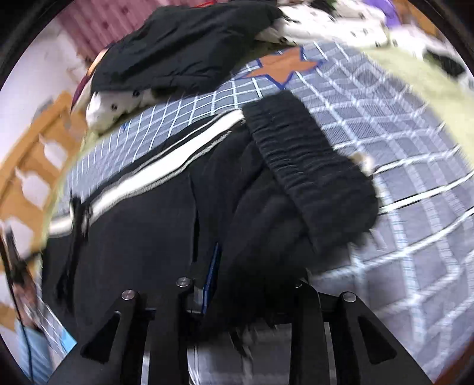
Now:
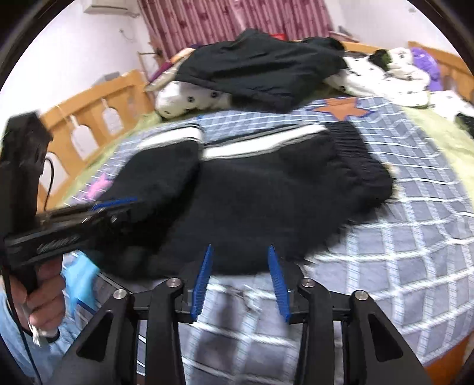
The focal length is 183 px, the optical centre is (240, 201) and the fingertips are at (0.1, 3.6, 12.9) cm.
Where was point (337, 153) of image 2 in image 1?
[263, 162]
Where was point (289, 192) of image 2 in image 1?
[199, 250]
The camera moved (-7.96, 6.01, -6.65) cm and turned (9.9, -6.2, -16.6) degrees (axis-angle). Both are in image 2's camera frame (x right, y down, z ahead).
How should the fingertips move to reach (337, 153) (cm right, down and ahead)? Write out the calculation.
Match in image 1: (263, 162)
Lens distortion: too large to triangulate
Depth by eye ≈ 18.4 cm
Right of the camera ≈ 11.2 cm
Down from the camera ≈ -5.6 cm
From the fingertips = (right, down, depth) - fingertips = (11.2, -5.6, 18.4) - (0.1, 3.6, 12.9) = (11.1, -9.2, 5.5) cm
If I closed now, would that point be between the fingertips? no
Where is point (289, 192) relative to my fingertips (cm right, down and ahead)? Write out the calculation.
Match in image 1: (199, 250)
Lens distortion: small
Corrected for the turn = (199, 250) rotated by (-9.9, 6.2, 16.6) degrees = (200, 272)
Parallax in x = 200 - 289 = -89 px
Pixels from centre = 200 - 240 = -40 px
Depth = (focal length × move right - pixels from centre × move ahead) / parallax = (183 × (-7.96) - (-40) × (-6.65)) / (-89) = (-1456.68 - 266) / (-89) = -1722.68 / (-89) = 19.4 cm
Right of the camera = (x - centre x) × depth / focal length = (289 - 240) × 19.4 / 183 = 5.2 cm
Down from the camera = (y - centre y) × depth / focal length = (192 - 201) × 19.4 / 183 = -1.0 cm
From the fingertips = (right, down, depth) - fingertips = (5.2, -1.0, 19.4) - (0.1, 3.6, 12.9) = (5.1, -4.6, 6.5) cm
If I closed now, would that point be between the fingertips? no
